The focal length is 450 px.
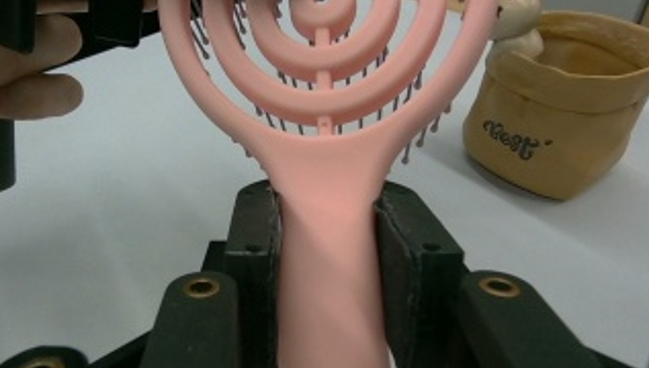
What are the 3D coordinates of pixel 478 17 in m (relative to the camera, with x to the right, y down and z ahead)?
(0.032, -0.035, 0.096)

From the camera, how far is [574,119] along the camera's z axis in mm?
224

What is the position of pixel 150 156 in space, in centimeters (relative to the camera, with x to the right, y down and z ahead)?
(-13.1, -2.1, 32.4)

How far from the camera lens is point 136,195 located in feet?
0.96

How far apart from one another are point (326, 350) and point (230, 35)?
0.228ft

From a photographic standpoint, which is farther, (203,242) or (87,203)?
(87,203)

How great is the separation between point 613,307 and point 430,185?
0.11 metres

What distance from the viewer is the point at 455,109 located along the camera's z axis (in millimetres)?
336

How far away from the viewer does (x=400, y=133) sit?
3.87 inches

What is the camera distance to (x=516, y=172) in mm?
257

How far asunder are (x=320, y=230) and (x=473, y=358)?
1.48 inches

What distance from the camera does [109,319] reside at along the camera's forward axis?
8.59 inches

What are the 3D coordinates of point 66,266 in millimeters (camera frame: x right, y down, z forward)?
(-152, 49, 247)

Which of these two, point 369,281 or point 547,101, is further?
point 547,101

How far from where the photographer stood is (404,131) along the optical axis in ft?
0.32

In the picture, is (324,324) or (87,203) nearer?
(324,324)

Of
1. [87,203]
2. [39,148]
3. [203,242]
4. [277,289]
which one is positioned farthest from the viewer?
[39,148]

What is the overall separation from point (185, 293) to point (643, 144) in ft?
1.03

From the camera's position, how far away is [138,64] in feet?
1.47

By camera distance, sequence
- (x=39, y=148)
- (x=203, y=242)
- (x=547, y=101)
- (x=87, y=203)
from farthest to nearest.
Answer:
1. (x=39, y=148)
2. (x=87, y=203)
3. (x=203, y=242)
4. (x=547, y=101)

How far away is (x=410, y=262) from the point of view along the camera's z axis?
0.08 metres

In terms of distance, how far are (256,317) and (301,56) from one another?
5.7 cm

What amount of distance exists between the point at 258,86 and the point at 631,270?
211 millimetres
